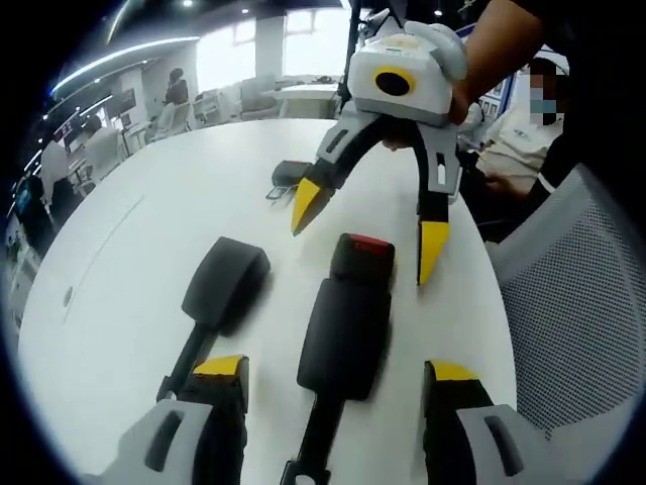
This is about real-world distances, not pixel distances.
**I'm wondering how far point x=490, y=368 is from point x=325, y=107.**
233 centimeters

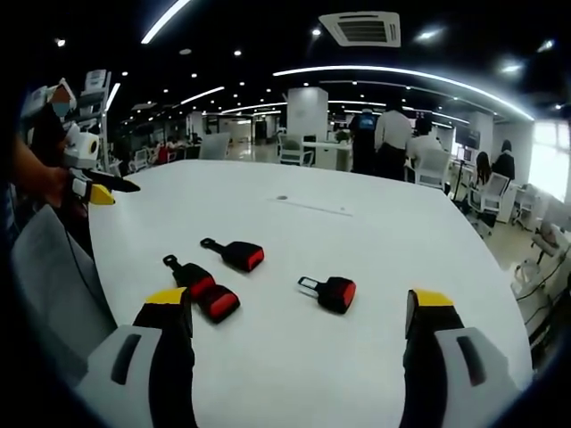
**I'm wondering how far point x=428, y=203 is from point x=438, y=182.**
214 centimeters

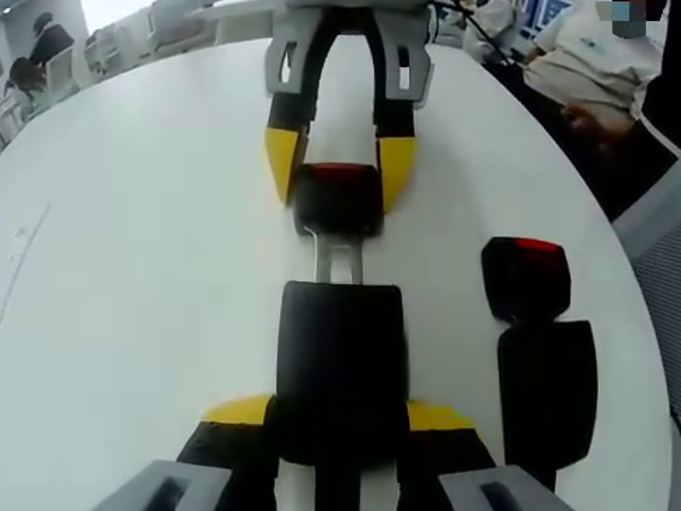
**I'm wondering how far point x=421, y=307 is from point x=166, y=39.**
354 centimeters

